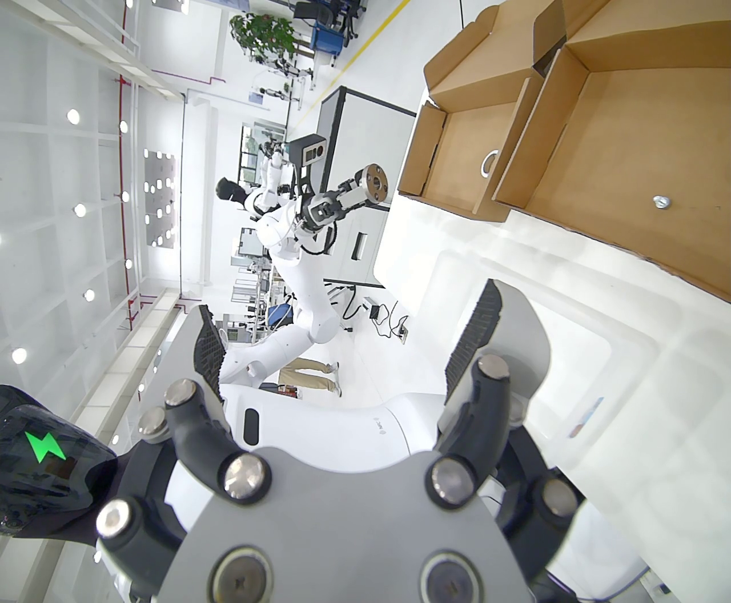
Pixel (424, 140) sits 26 inches from the camera.
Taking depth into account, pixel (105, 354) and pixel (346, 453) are 245 inches apart.
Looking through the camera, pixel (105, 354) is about 188 inches away.
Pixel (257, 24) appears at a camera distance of 154 inches.
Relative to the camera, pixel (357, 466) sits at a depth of 16 inches.
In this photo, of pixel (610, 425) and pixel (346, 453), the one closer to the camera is pixel (610, 425).
